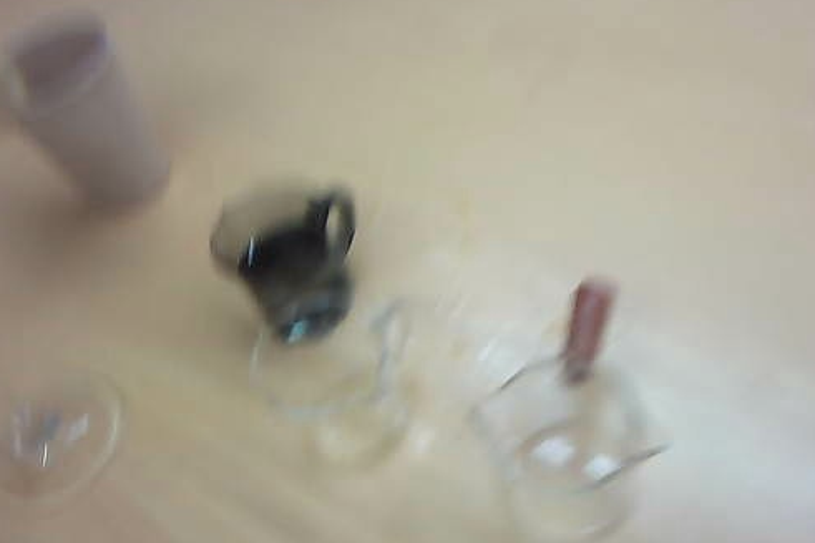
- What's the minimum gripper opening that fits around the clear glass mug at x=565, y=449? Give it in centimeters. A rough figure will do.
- 7 centimetres.
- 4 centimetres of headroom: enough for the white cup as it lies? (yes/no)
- No.
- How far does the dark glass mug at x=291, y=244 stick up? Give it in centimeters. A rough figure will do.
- 6 centimetres.
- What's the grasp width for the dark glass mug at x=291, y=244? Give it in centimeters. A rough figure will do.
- 6 centimetres.
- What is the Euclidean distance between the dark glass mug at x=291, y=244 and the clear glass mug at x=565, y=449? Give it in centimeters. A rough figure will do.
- 17 centimetres.
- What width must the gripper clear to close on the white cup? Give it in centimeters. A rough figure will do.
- 6 centimetres.
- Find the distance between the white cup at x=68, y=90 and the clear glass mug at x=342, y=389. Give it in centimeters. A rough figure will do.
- 22 centimetres.
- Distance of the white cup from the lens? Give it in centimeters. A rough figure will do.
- 41 centimetres.
